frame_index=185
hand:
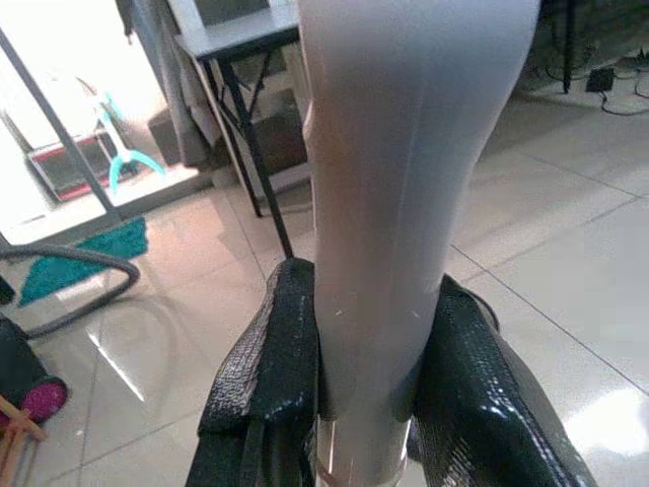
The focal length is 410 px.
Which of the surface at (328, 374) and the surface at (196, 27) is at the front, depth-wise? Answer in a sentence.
The surface at (328, 374) is nearer.

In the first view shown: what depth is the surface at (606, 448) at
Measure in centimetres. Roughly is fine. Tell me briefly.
Roughly 65 cm.

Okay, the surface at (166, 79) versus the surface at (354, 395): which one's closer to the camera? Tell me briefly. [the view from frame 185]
Should be the surface at (354, 395).

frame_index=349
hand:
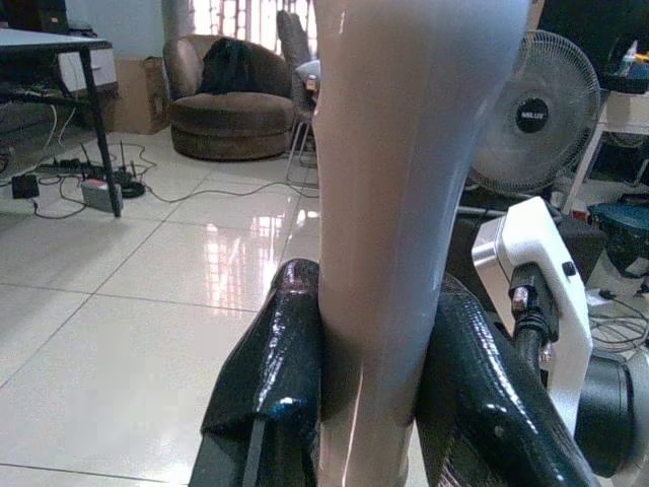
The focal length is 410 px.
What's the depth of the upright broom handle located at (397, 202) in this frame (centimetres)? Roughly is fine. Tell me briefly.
6 cm.

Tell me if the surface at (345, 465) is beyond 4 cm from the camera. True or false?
True.

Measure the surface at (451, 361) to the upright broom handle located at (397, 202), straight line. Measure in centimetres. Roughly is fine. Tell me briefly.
Estimated: 3 cm.

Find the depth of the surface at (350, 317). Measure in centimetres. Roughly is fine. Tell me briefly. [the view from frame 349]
6 cm, roughly.

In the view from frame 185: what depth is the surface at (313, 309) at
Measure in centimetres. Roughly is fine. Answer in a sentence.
That's 7 cm.

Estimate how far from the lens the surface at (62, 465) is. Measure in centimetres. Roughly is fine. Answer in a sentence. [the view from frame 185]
The depth is 83 cm.

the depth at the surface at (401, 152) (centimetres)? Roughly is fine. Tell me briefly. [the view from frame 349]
5 cm, roughly.

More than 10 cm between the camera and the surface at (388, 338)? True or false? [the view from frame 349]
False.

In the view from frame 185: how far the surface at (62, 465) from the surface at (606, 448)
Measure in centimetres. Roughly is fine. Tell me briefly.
101 cm

